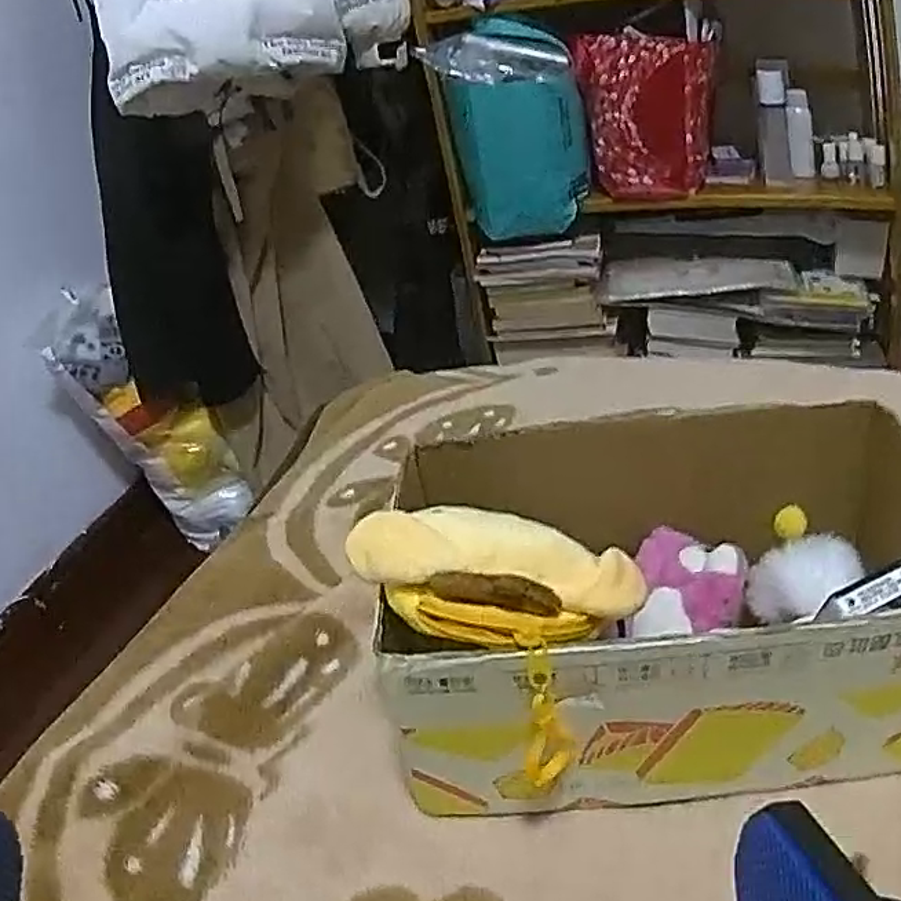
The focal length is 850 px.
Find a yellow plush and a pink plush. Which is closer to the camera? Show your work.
Yellow plush: pixel (448, 539), depth ≈ 31.0 cm
Pink plush: pixel (693, 582), depth ≈ 38.7 cm
Depths: 31.0 < 38.7
Closer to the camera: yellow plush
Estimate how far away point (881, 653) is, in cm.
28.3
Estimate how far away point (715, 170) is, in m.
1.162
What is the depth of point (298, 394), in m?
1.359
